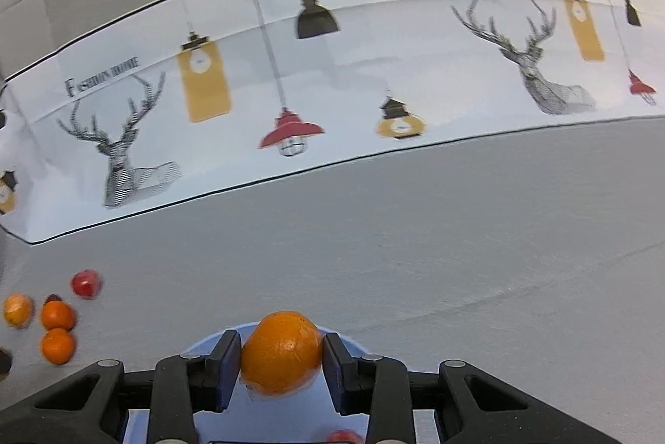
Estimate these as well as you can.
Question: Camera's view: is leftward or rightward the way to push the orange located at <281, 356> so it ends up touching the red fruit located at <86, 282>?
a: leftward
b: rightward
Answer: a

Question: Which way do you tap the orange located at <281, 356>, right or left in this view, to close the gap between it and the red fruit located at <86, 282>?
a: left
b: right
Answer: a

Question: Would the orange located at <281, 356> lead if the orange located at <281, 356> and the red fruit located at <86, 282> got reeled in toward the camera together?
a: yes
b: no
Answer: a

